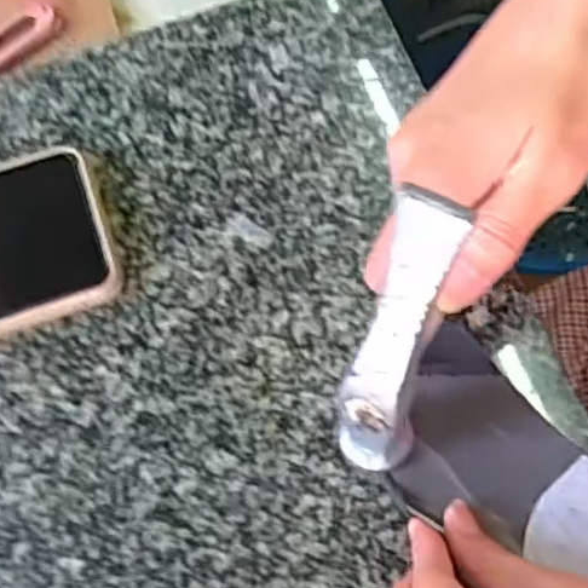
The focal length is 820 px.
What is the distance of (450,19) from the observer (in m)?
1.08

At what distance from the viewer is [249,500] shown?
0.33m

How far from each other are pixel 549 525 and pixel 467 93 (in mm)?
167

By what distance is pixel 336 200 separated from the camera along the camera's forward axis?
382 millimetres

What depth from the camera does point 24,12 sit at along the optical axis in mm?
449

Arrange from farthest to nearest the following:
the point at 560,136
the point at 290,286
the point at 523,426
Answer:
1. the point at 290,286
2. the point at 523,426
3. the point at 560,136

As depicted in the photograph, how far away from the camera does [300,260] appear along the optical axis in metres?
0.37

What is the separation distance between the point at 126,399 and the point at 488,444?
15.4cm

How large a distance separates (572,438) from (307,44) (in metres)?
0.23

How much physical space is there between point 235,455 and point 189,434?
0.85 inches

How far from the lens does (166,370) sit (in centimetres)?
35.9

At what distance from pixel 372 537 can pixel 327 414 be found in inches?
2.15

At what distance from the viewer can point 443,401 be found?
0.34 metres

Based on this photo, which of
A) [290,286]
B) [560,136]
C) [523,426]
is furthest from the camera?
[290,286]

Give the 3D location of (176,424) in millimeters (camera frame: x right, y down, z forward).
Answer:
(-49, 55, 350)

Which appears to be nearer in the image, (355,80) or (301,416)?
(301,416)

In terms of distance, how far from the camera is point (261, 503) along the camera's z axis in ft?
1.09

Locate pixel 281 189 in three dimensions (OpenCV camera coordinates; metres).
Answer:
(-0.005, -0.047, 0.386)

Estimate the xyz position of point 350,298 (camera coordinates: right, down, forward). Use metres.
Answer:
(0.026, 0.002, 0.363)

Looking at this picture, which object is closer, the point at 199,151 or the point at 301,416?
the point at 301,416

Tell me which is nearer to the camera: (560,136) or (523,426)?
(560,136)

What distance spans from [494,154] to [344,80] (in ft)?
0.48

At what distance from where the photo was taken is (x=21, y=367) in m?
0.37
